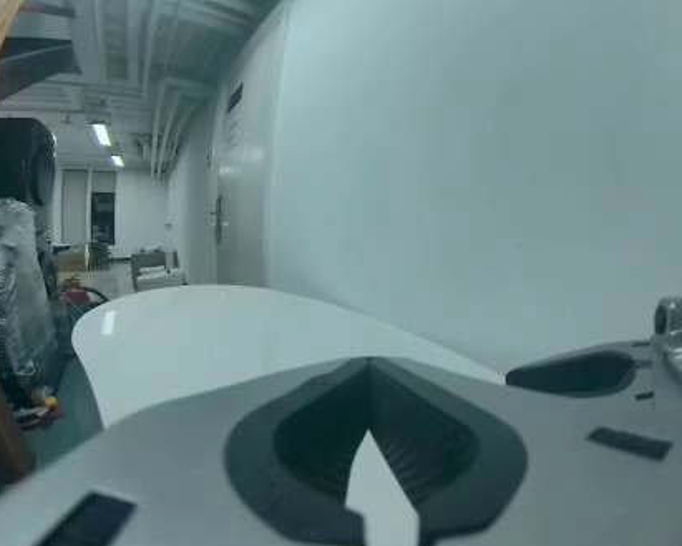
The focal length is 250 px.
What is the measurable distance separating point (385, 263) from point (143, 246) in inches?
148.35

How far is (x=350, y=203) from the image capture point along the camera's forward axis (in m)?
0.598

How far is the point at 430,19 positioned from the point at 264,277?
1000 mm

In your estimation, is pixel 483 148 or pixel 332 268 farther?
pixel 332 268

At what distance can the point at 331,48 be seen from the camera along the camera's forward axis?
0.563 metres

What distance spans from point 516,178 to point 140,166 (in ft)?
13.385

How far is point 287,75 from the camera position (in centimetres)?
73.9

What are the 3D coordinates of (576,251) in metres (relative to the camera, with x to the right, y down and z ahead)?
(0.340, -0.020, 0.274)

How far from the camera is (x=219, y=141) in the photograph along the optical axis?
1358 mm

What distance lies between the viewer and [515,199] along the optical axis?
0.328 meters

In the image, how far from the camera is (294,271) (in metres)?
0.833

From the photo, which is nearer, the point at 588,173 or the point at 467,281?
the point at 588,173

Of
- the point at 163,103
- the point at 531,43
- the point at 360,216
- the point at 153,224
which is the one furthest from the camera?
the point at 153,224

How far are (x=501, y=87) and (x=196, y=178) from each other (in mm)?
2192

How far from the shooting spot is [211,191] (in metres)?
1.520

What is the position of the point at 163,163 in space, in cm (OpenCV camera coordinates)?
(-234.9, -134.3, 273.2)

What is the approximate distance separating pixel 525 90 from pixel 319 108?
548mm

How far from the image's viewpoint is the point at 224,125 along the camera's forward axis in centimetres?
127.8

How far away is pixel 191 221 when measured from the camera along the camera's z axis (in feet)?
6.907

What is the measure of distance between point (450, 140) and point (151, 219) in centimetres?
389.0

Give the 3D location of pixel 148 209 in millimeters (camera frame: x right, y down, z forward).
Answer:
(-2666, -782, 2957)

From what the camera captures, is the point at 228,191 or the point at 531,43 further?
the point at 228,191

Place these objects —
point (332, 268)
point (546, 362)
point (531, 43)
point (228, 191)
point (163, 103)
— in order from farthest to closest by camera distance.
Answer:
point (163, 103) → point (228, 191) → point (332, 268) → point (531, 43) → point (546, 362)
